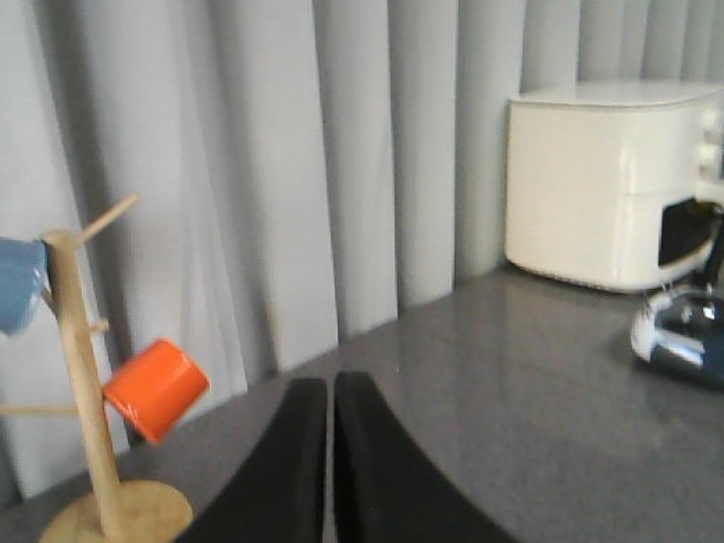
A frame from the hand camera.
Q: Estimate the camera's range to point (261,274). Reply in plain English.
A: The camera sees point (261,274) at a depth of 29.9 in.
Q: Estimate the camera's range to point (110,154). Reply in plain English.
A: The camera sees point (110,154) at a depth of 24.7 in.
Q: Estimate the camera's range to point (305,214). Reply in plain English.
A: The camera sees point (305,214) at a depth of 30.7 in.
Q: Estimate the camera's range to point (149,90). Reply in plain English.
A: The camera sees point (149,90) at a depth of 24.4 in.
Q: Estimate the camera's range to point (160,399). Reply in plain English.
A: The camera sees point (160,399) at a depth of 21.4 in.
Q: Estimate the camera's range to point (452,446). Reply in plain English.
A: The camera sees point (452,446) at a depth of 26.8 in.
